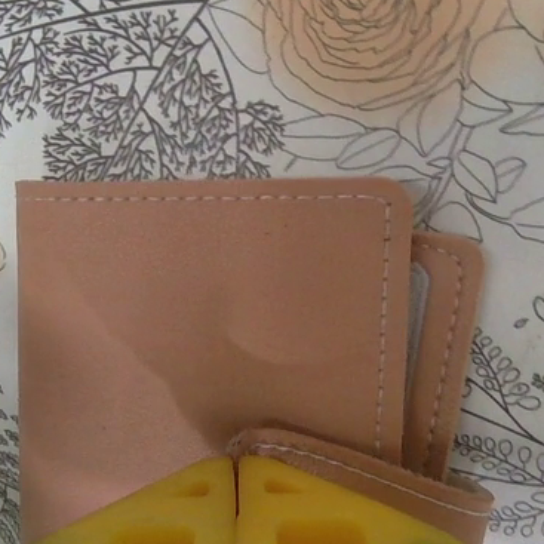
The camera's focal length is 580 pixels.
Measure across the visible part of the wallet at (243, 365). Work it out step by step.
Real size ≈ 8.2 cm
Edges: (20, 368), (466, 363)
Size in pixels = √((466 − 20)² + (368 − 363)²) = 446 px
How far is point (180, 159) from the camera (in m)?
0.108
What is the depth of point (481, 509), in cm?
9.1
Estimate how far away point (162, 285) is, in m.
0.099
